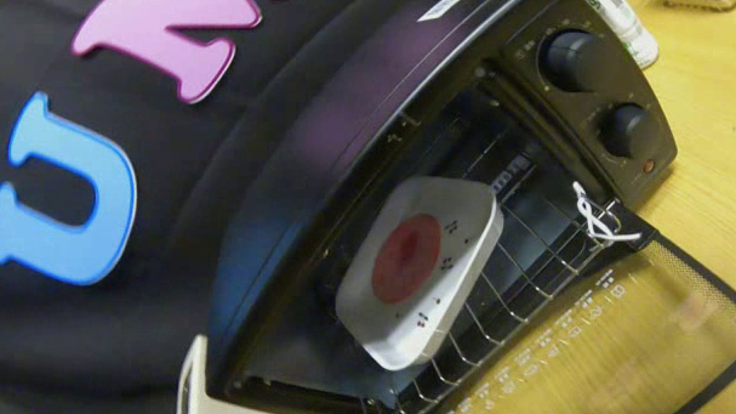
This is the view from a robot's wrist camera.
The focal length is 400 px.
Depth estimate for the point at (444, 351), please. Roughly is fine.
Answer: It's about 0.27 m away.
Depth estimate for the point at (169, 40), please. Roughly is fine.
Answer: It's about 0.50 m away.
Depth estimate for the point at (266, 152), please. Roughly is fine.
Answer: It's about 0.61 m away.
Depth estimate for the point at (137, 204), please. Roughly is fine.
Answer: It's about 0.58 m away.
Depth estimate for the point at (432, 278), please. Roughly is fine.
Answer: It's about 0.25 m away.
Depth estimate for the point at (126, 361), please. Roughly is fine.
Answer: It's about 0.65 m away.
